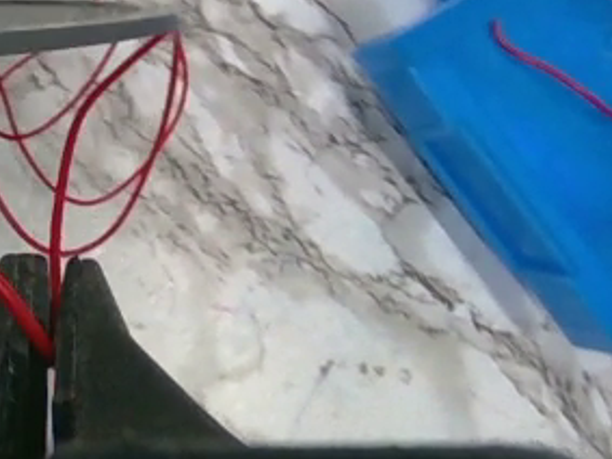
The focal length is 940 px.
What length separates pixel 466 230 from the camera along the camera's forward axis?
42.7 centimetres

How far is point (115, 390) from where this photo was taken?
90mm

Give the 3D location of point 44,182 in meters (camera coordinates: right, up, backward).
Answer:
(-0.101, 0.018, -0.354)

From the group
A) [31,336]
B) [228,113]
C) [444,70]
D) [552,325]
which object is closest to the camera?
[31,336]

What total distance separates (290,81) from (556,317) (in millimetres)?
142

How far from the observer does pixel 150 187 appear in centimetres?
37.1

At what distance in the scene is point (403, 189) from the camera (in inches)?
16.32

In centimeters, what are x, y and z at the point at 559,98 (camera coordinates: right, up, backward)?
(10.7, 5.8, -43.8)

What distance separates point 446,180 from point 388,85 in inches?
1.89

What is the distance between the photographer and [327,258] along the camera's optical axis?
40.2 centimetres

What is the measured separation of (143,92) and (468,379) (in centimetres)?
18.5

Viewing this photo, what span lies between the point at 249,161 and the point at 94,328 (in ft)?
0.93

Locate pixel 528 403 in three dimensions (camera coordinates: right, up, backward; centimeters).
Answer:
(9.2, -7.4, -44.0)

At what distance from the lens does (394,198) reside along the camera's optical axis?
413 millimetres

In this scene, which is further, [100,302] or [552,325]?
[552,325]

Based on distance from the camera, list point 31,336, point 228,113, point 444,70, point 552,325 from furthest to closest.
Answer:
1. point 552,325
2. point 228,113
3. point 444,70
4. point 31,336

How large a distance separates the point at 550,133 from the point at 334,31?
0.11m

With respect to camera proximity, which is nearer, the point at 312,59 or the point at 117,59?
the point at 117,59

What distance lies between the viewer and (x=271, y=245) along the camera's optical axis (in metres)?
0.39

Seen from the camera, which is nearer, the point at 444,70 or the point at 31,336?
the point at 31,336

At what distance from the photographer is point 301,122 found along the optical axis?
0.40 m

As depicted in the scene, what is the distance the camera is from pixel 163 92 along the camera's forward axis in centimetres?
37.2

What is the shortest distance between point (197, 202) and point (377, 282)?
3.33 inches
